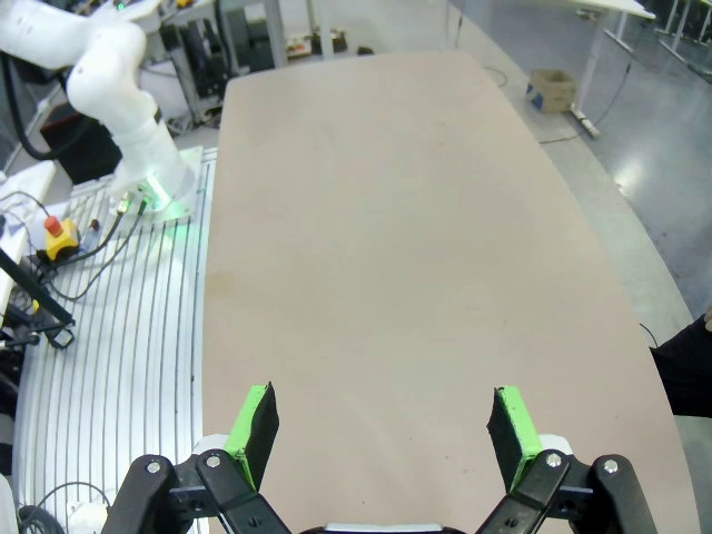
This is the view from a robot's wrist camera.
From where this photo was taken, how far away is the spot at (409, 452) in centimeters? 41.0 centimeters.
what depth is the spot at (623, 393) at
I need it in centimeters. 41.4 centimeters.
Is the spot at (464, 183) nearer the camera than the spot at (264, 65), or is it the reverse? The spot at (464, 183).
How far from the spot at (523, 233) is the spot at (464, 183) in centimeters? 13.0 centimeters.
